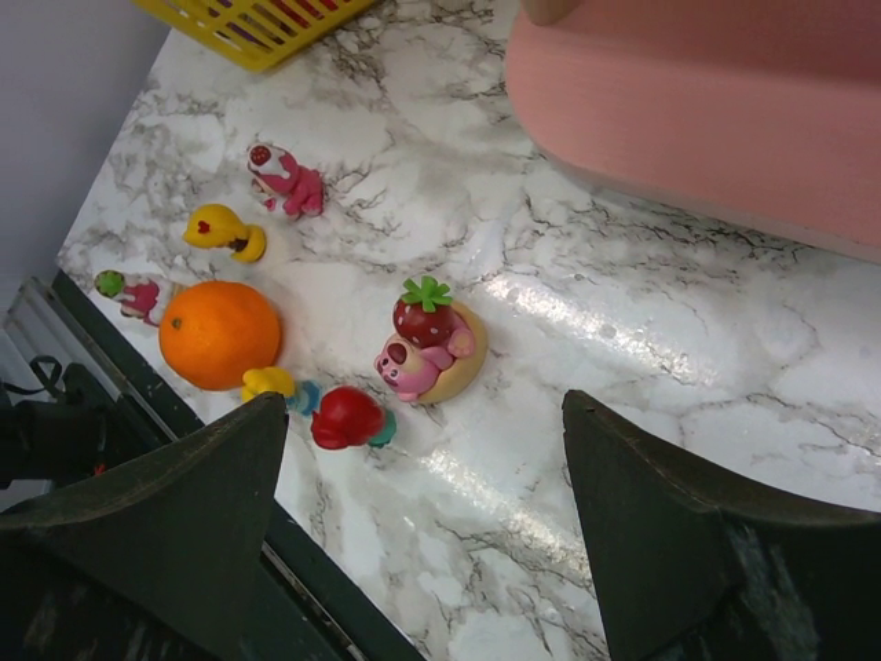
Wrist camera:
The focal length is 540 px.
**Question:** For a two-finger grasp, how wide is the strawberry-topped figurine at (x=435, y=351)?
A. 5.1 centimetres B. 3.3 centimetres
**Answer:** A. 5.1 centimetres

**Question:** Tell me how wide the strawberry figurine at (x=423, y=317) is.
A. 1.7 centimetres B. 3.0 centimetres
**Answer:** B. 3.0 centimetres

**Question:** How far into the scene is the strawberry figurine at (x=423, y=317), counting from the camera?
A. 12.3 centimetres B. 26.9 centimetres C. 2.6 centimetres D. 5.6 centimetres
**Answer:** B. 26.9 centimetres

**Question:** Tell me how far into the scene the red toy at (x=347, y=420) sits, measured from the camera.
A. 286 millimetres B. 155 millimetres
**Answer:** A. 286 millimetres

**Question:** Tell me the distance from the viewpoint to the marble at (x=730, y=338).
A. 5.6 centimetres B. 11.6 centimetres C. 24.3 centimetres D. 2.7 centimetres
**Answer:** C. 24.3 centimetres

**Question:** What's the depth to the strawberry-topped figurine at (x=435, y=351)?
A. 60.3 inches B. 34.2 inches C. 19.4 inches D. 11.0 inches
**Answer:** D. 11.0 inches

